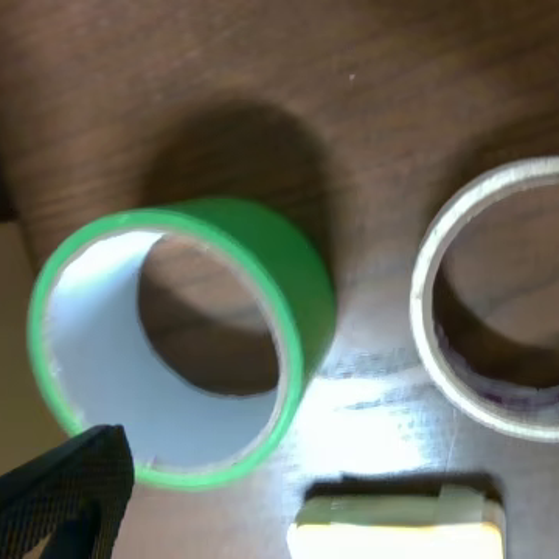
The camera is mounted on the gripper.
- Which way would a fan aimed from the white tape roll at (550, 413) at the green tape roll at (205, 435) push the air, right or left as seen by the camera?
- Left.
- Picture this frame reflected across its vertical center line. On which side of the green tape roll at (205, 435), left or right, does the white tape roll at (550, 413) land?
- Left.
